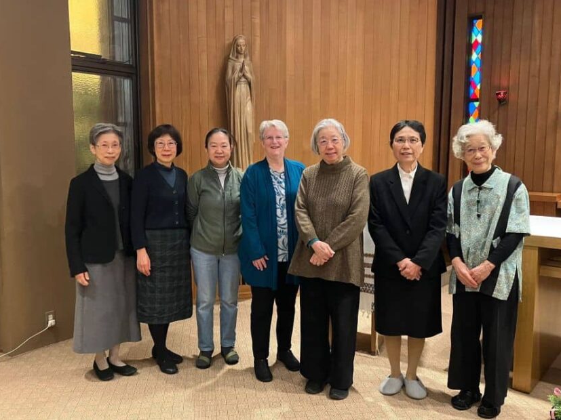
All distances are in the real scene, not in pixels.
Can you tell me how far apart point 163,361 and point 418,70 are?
3.93 metres

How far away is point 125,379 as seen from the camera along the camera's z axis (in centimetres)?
283

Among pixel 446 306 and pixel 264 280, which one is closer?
pixel 264 280

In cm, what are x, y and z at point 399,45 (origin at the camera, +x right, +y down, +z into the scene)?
(121, -168, 515)

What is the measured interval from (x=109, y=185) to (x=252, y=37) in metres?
2.20

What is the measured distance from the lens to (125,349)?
3.28 metres

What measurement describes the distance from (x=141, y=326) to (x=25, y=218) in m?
1.17

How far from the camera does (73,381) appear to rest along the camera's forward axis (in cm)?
283

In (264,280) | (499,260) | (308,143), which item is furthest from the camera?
(308,143)

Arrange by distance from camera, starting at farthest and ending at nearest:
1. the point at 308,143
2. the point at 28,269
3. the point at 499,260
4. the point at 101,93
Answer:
the point at 308,143
the point at 101,93
the point at 28,269
the point at 499,260

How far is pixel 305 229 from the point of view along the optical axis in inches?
96.0

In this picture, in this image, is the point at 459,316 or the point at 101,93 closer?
the point at 459,316

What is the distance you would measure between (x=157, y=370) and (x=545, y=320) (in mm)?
2226

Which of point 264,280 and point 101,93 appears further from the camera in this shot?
point 101,93

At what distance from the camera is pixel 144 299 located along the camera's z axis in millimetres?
2828

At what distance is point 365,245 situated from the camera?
3.15 meters

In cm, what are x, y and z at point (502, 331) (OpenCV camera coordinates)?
(102, 56, 232)

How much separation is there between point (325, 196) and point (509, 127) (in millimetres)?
3570

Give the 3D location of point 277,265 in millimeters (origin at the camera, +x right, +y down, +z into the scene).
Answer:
(-18, 297, 2678)

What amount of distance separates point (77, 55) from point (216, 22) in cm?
114

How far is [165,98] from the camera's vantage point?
408 centimetres

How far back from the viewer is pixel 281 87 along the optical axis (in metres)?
4.52

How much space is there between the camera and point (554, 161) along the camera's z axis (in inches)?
196
